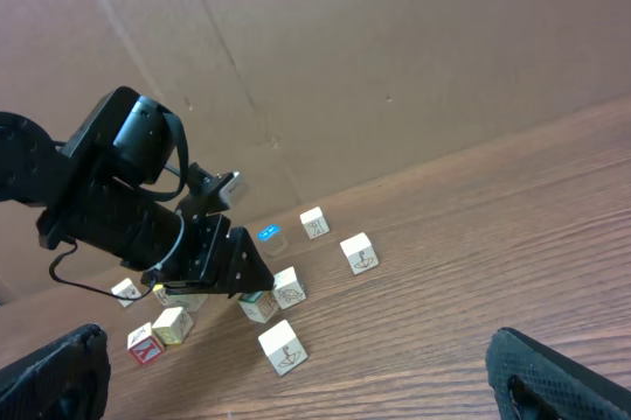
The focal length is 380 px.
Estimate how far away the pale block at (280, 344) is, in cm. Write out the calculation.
True span: about 3.9 cm
Edge pixels: (271, 329), (294, 367)
Span in pixels = sqrt((294 - 271)^2 + (367 - 329)^2) = 44 px
Depth = focal length * true span / span in pixels = 380 * 3.9 / 44 = 33.7 cm
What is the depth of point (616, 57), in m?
0.488
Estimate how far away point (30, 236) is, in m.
0.801
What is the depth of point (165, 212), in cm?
33.6
